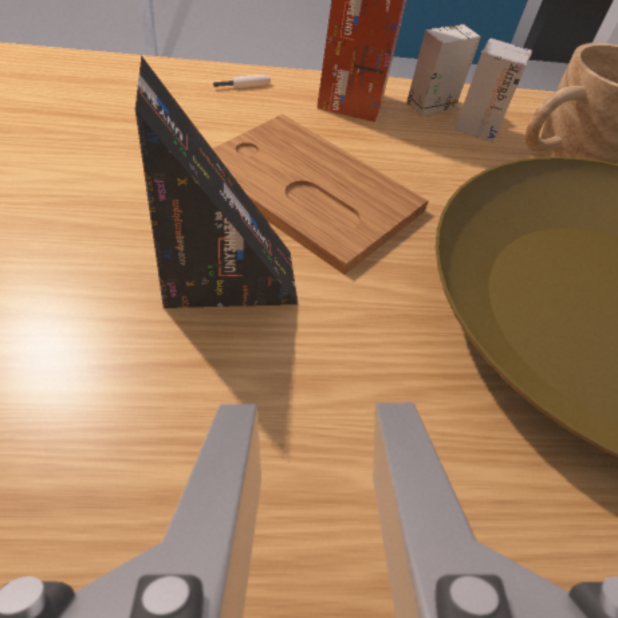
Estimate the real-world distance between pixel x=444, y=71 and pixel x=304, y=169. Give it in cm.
16.1
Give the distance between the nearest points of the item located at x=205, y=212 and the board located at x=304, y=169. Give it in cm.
1.0
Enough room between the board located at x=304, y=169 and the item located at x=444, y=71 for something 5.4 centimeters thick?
yes
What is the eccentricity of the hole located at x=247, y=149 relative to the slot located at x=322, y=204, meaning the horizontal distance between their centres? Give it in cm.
7.9
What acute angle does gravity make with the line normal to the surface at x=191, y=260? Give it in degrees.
90
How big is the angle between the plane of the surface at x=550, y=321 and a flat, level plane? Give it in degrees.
0
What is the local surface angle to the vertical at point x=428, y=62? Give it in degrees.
1
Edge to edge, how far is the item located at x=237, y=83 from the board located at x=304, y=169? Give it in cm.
5.8
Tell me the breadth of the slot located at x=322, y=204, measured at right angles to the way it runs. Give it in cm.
2.7
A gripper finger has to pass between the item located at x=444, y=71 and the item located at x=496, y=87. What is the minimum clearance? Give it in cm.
1.1
